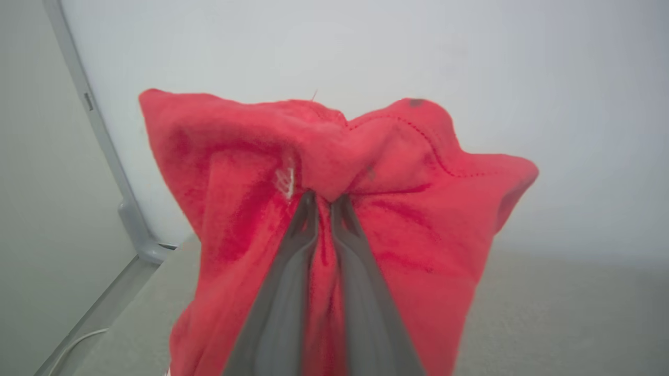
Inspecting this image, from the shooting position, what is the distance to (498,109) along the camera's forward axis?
1.446ft

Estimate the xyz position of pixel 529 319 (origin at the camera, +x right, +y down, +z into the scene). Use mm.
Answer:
(248, 177, 309)

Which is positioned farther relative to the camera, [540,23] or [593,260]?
[593,260]

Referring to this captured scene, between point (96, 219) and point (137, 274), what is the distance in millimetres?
211

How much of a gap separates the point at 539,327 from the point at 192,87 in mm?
688

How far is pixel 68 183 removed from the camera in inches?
19.75

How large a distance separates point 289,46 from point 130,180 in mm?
555

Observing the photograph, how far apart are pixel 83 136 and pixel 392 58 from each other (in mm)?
638

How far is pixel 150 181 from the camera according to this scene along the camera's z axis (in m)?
0.664

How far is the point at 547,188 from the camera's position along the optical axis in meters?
0.490

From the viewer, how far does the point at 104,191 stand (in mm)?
588

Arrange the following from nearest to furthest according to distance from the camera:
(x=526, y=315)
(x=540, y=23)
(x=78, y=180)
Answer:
(x=526, y=315) < (x=540, y=23) < (x=78, y=180)

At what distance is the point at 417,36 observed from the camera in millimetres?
411

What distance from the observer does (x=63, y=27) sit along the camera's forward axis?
442 millimetres

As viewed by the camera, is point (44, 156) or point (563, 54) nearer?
point (563, 54)

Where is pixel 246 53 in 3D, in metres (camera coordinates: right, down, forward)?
(-0.157, -0.233, 0.469)

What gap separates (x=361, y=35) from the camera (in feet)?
1.390

